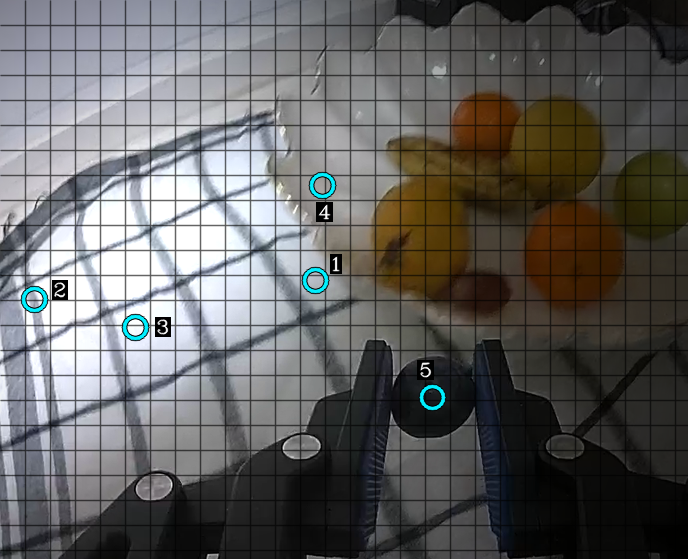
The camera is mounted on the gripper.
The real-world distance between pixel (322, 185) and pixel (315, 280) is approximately 5.2 centimeters.
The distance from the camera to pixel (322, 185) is 25.6 centimeters.
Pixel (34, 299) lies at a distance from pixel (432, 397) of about 30.4 centimeters.
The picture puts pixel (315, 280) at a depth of 27.0 centimeters.
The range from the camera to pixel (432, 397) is 11.1 centimeters.
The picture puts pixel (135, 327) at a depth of 26.9 centimeters.
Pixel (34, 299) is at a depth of 29.8 centimeters.
